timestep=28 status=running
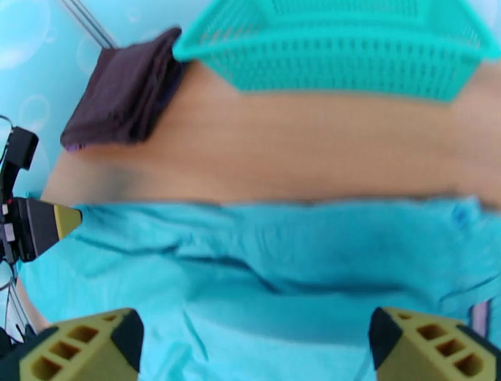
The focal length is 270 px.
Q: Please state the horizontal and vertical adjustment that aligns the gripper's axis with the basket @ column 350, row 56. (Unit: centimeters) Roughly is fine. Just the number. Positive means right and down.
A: (8, -11)
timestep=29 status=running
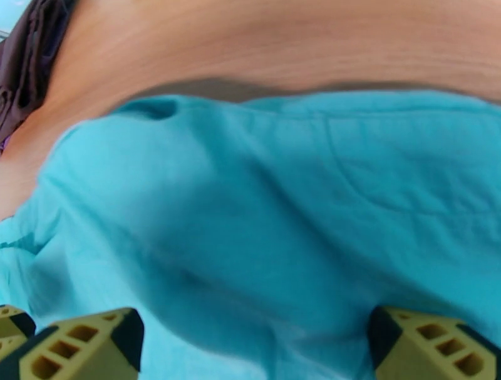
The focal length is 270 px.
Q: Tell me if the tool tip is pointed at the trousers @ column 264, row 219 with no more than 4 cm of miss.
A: yes
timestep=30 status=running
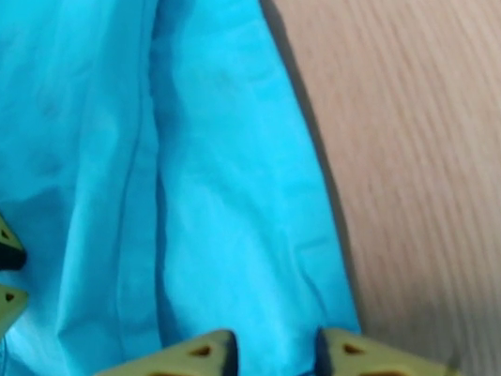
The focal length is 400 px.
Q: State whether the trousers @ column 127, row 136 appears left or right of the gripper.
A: left
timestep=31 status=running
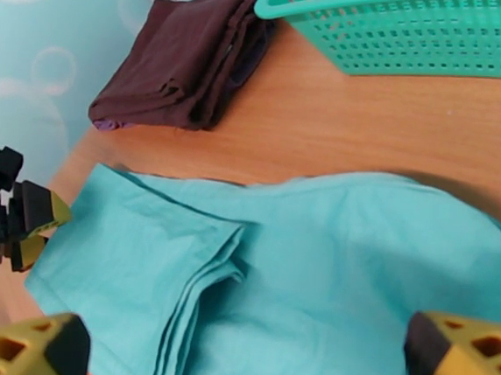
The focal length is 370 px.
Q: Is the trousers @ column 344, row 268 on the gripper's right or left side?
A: right
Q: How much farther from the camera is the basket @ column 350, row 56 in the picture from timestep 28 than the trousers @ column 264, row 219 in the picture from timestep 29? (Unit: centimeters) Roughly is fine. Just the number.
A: 10
